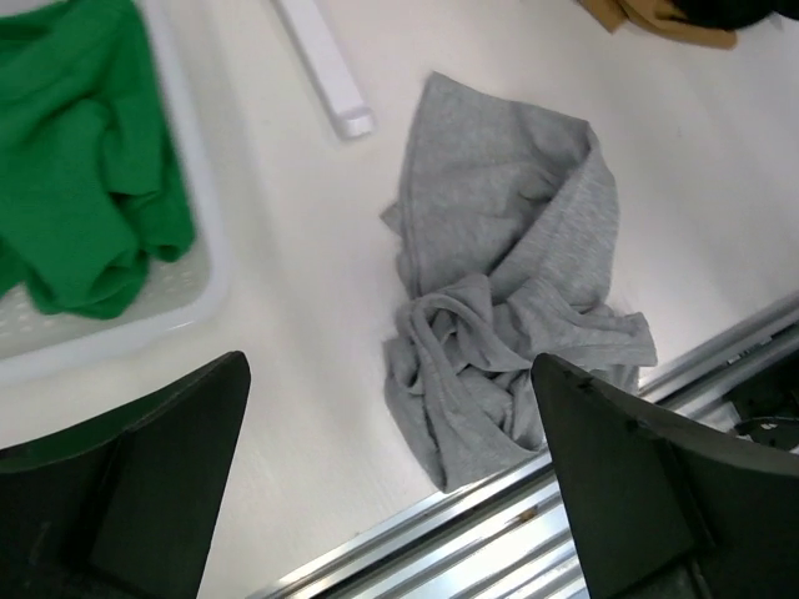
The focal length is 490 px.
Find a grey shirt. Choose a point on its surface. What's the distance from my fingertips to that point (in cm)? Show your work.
Where the fingertips would meet: pixel (395, 367), depth ≈ 14.9 cm
Grey shirt: pixel (503, 215), depth ≈ 42.2 cm
Ahead = object depth - fingertip depth = 42.2 - 14.9 = 27.3 cm
Right of the fingertips ≈ 9.1 cm
Down from the fingertips ≈ -9.6 cm
Total distance = √(ahead² + right² + down²) = √(27.3² + 9.1² + (-9.6)²) = 30.3 cm
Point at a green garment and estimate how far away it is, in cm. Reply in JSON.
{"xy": [93, 199], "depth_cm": 31.7}
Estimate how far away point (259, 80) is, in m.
0.432
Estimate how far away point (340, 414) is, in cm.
39.7
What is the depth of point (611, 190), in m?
0.379
